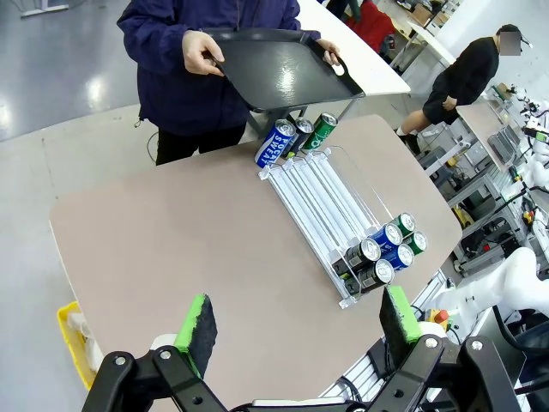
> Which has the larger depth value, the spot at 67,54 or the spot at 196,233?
spot at 67,54
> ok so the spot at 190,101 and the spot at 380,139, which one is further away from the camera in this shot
spot at 380,139
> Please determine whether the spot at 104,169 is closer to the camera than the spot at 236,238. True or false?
False
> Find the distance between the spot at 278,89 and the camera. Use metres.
0.651
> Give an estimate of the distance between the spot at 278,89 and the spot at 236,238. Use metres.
0.336
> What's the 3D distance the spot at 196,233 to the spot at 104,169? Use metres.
1.220
